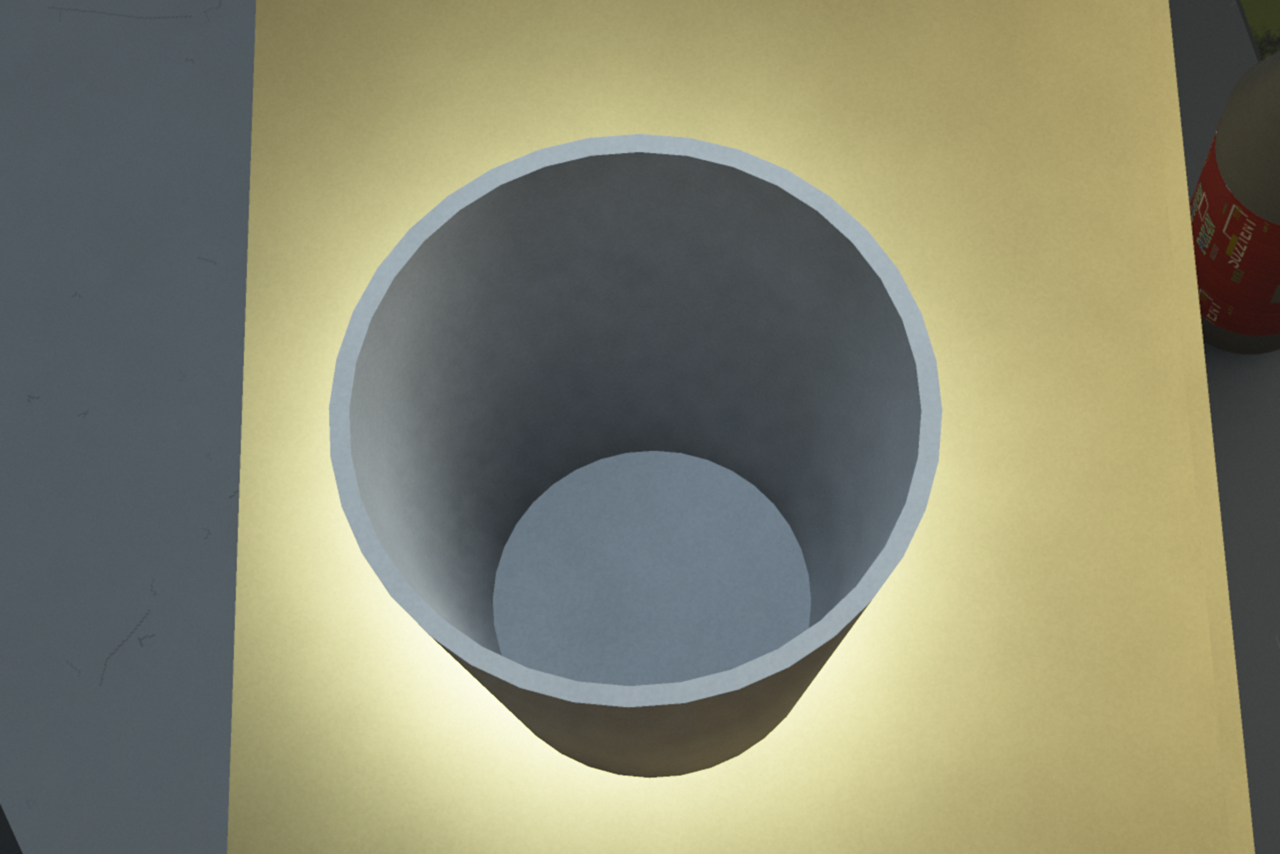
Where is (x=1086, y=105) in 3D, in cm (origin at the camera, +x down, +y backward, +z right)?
(-6.1, -51.7, 8.4)

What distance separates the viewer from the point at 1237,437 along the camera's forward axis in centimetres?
82.7

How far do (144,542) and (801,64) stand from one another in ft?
1.202

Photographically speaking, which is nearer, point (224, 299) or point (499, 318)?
point (499, 318)

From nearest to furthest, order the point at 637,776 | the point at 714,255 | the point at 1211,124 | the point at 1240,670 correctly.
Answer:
1. the point at 714,255
2. the point at 637,776
3. the point at 1240,670
4. the point at 1211,124

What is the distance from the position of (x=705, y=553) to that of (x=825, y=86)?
3.84 inches

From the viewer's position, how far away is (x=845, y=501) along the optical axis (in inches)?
17.64

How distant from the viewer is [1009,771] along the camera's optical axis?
47.2cm

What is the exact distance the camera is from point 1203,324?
0.829m

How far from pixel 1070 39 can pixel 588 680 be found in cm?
15.6

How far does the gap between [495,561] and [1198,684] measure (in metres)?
0.125

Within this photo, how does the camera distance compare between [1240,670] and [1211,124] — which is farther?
[1211,124]

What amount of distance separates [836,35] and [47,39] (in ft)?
1.417

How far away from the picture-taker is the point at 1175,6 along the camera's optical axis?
880 mm

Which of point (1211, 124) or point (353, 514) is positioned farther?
point (1211, 124)

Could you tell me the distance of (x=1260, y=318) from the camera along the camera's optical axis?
2.658 ft

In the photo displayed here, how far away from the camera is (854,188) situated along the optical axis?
513mm

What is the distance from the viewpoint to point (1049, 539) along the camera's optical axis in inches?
19.17

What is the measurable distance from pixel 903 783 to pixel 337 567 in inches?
4.22

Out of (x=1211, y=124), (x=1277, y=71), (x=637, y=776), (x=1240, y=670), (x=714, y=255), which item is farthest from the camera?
(x=1211, y=124)

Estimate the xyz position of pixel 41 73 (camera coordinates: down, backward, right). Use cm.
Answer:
(-11.4, -88.2, -19.3)

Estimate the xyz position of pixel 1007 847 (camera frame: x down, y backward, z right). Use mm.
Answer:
(72, -467, 63)

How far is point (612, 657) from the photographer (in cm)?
47.7
